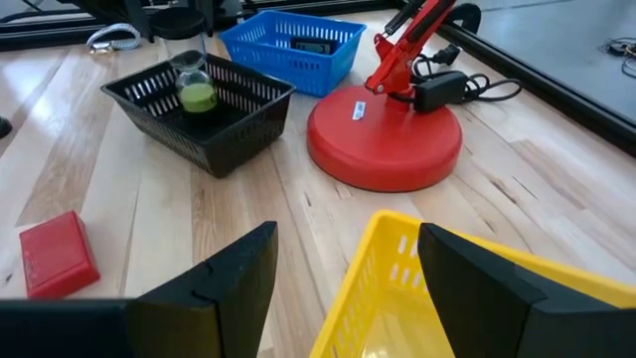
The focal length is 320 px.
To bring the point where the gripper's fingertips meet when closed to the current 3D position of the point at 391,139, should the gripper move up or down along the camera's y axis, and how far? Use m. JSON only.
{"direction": "up", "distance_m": 0.055}

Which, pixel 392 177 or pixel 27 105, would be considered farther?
pixel 27 105

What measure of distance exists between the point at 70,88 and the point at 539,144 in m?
0.558

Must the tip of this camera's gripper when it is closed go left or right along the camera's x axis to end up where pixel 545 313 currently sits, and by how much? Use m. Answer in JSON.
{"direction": "right", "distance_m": 0.028}

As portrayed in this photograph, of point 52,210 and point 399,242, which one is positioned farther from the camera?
point 52,210

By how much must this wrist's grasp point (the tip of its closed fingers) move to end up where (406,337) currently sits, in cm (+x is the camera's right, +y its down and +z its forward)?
(4.1, 7.3, 8.0)

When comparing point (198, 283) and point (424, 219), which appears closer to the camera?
point (198, 283)

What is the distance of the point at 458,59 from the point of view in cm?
46.6

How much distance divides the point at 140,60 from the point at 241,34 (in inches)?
6.87

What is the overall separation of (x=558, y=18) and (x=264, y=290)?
422.5 cm

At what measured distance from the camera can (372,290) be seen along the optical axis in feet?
0.621

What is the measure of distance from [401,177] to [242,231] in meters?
0.134

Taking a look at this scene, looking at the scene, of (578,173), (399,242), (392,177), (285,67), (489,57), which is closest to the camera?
(399,242)

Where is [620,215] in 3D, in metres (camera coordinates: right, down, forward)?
(0.240, 0.027, 0.255)

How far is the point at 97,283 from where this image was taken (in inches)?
8.50

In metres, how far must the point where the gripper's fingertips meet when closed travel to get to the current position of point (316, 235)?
0.138

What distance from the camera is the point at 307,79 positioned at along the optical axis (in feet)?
1.227

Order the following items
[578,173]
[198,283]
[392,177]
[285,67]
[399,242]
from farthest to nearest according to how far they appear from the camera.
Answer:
[285,67] → [578,173] → [392,177] → [399,242] → [198,283]

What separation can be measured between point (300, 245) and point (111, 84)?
0.786 ft

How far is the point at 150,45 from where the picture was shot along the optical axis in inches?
20.33

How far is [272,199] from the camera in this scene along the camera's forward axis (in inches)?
10.70

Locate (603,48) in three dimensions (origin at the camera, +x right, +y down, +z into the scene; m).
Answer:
(2.358, -1.099, 2.657)

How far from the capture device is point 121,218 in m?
0.258

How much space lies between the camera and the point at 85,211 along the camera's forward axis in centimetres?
26.3

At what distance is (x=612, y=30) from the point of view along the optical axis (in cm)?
292.3

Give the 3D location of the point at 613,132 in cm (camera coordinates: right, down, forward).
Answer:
(29.3, -4.8, 31.9)

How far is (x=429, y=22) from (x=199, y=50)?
20.6 centimetres
